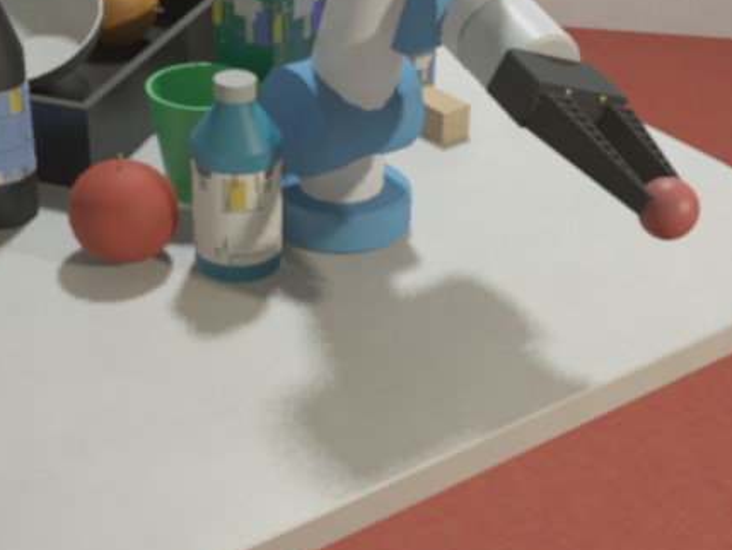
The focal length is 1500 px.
How far from the camera would you say the ball at x=671, y=209 is in metres? Use a full sentence.
As far as I can tell, the ball at x=671, y=209 is 0.91 metres from the camera.
The bowl at x=53, y=23 — depth in metres? Use a full sentence.
As far as I can tell, the bowl at x=53, y=23 is 1.47 metres from the camera.
I'm checking: the bottle at x=236, y=185 further than 1.5 metres from the camera? (Y/N)
N
For the spot at pixel x=442, y=525 and the spot at pixel x=207, y=198, how much farther from the camera is the first in metres? Use a full sentence.
Along the optical axis, the spot at pixel x=442, y=525 lies beyond the spot at pixel x=207, y=198 by 0.99 metres.
